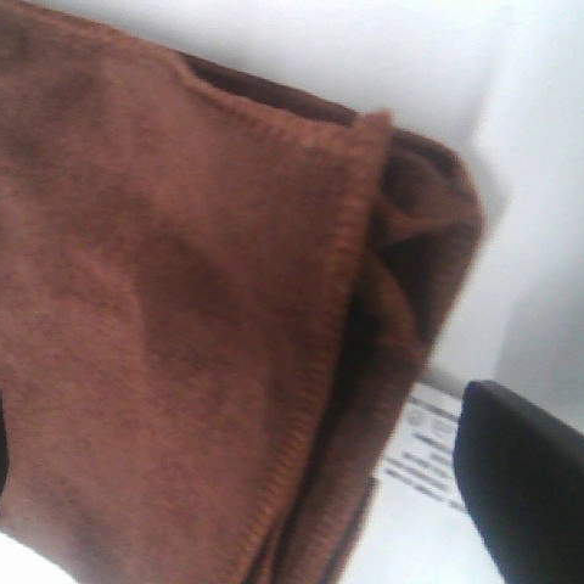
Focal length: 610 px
From the fingertips, the distance to the small white printed label @ <431, 454> comes to 2 inches.
